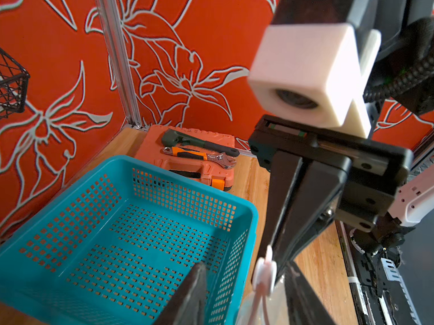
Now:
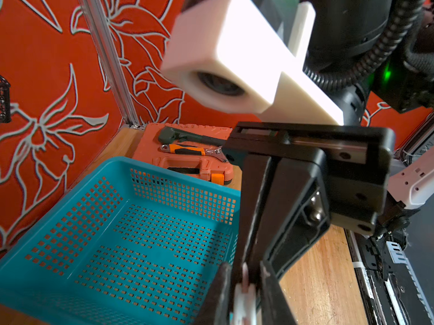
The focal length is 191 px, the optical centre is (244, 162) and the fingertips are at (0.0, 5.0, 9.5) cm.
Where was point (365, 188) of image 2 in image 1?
[376, 195]
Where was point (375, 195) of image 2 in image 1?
[383, 202]
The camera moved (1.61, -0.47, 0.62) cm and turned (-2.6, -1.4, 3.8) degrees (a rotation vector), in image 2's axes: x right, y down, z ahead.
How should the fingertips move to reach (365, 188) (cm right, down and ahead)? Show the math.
Same point in image 1: (376, 195)
Lens distortion: small
Without the rotation = (376, 195) rotated by (2.6, 1.4, -3.8) degrees = (384, 178)
Disparity in x = 384 - 365 = 19 px
Pixels from centre = 384 - 244 = 140 px
Depth = (focal length * move right - pixels from centre * move ahead) / disparity = (191 * 1.61 - 140 * 0.62) / 19 = (307.51 - 86.8) / 19 = 220.71 / 19 = 11.6 cm
Right of the camera = (x - centre x) * depth / focal length = (365 - 244) * 11.6 / 191 = 7.3 cm
Down from the camera = (y - centre y) * depth / focal length = (188 - 162) * 11.6 / 191 = 1.6 cm
Offset = (right, down, depth) - fingertips = (7.3, 1.6, 11.6) - (0.0, 5.0, 9.5) = (7.3, -3.4, 2.1) cm
Is that point where the fingertips would close? no
